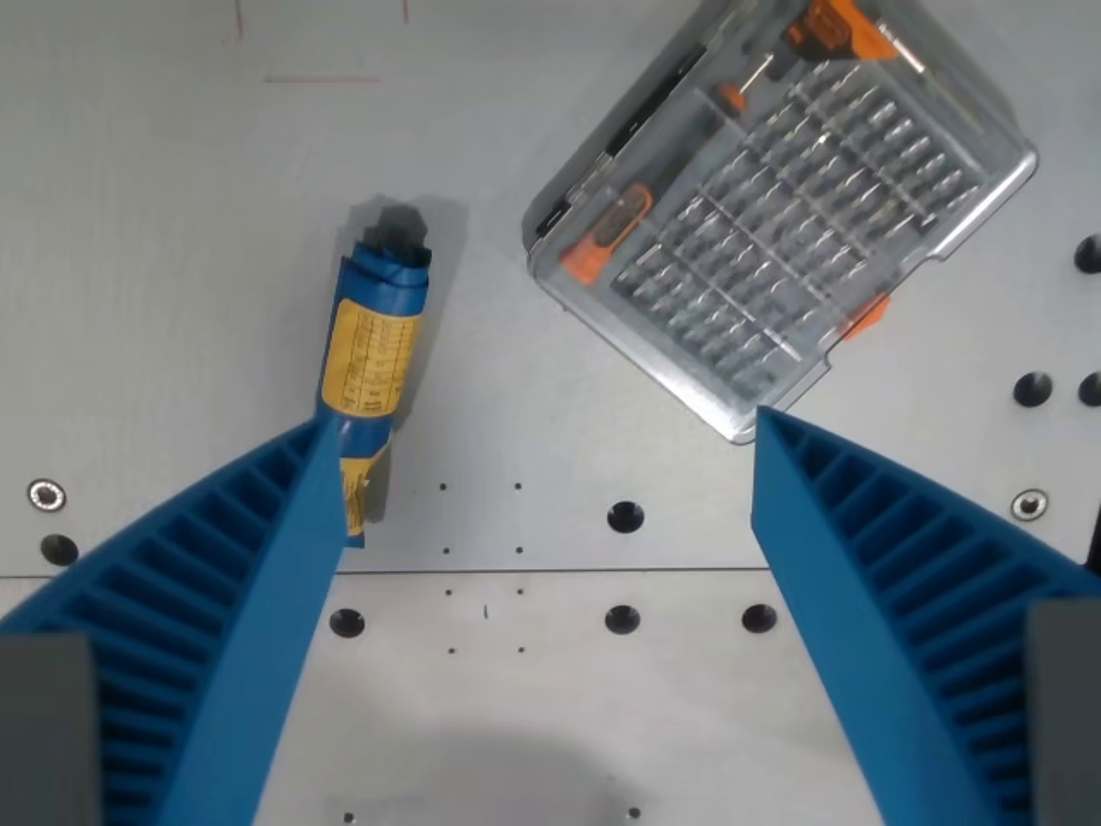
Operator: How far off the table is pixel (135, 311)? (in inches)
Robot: 0
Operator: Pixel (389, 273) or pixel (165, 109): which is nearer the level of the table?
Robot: pixel (165, 109)
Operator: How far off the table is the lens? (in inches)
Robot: 17
